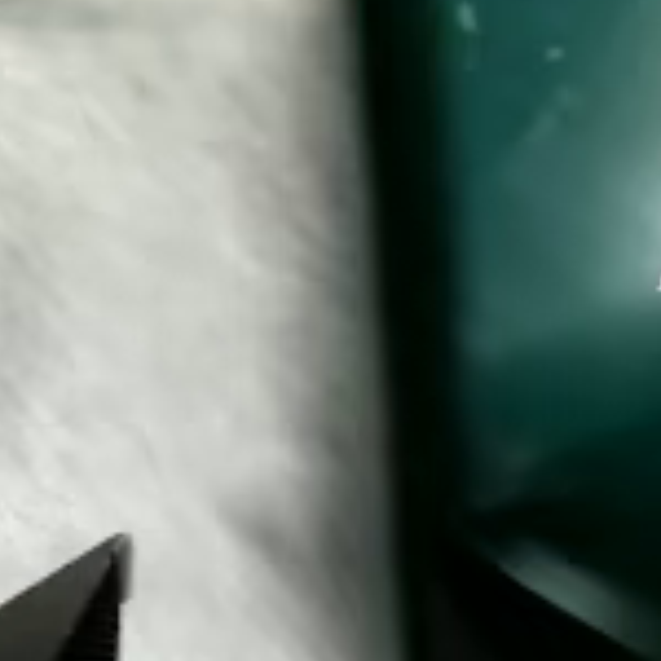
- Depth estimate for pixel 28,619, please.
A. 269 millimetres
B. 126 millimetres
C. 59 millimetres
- B. 126 millimetres
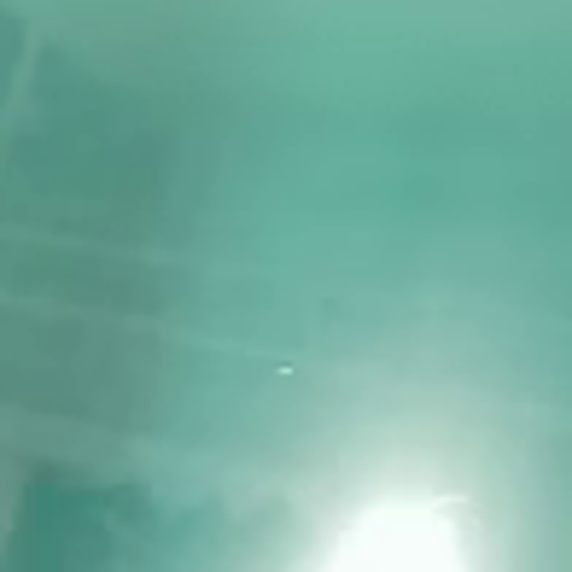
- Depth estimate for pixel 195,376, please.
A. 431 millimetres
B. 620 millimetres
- A. 431 millimetres
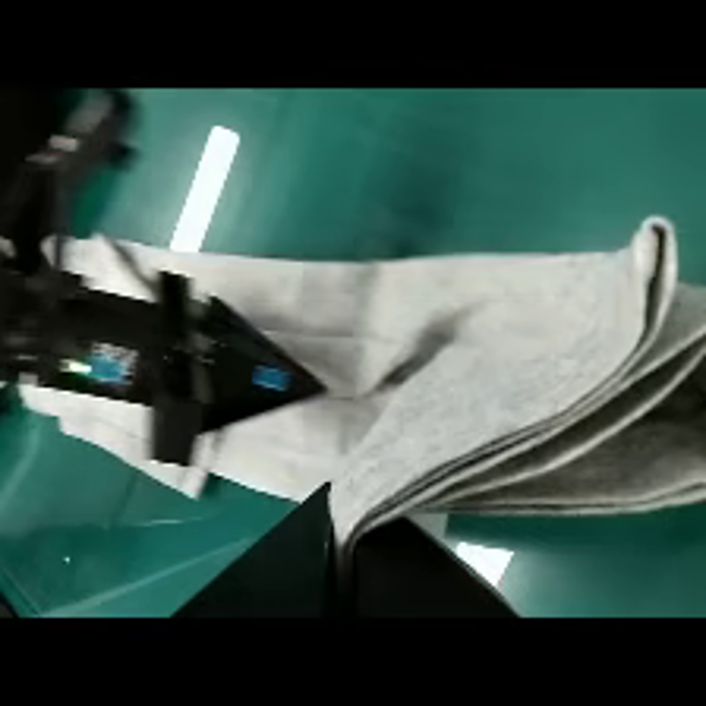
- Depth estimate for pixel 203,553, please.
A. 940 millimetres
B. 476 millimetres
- B. 476 millimetres
